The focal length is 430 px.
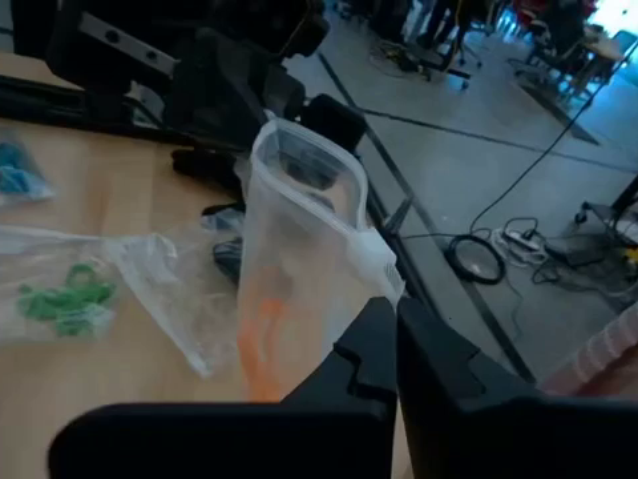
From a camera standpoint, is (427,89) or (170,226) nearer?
(170,226)

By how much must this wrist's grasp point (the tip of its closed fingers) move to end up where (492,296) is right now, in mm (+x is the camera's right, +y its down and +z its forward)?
(720, 222, 1683)

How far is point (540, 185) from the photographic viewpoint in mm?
2875

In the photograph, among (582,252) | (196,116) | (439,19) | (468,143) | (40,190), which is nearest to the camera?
(196,116)

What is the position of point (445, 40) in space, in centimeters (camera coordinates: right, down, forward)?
(124.6, -194.6, 415.8)

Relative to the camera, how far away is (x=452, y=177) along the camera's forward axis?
2.542 m

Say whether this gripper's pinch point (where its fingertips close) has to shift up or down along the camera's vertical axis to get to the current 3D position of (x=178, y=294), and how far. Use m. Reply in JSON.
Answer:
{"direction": "down", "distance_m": 0.035}

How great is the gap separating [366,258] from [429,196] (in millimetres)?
2235

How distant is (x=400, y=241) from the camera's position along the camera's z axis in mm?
586

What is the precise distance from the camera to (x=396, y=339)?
0.292 feet

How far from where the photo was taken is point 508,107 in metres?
4.096

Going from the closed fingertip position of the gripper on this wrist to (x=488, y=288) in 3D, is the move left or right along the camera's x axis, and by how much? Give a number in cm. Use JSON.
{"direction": "right", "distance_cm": 71.4}

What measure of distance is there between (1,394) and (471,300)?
1646 millimetres

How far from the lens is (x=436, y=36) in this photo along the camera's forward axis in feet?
13.498

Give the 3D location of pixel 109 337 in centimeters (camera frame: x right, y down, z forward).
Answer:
(-17.7, 8.3, 37.7)

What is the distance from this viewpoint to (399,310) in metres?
0.095

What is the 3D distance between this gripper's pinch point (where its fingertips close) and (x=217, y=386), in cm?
30.4

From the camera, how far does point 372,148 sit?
2.499m

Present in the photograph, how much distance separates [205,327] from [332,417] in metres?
0.396

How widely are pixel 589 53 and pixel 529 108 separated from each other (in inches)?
43.62

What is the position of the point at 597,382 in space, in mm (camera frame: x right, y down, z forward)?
(596, 306, 881)

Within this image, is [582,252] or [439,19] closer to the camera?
[582,252]

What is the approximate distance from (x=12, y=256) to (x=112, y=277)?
0.086 metres

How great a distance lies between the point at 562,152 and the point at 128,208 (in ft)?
12.813

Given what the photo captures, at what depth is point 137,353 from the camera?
374mm

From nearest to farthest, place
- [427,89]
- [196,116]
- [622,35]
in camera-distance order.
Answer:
[196,116] < [427,89] < [622,35]

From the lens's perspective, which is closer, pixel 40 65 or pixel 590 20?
pixel 40 65
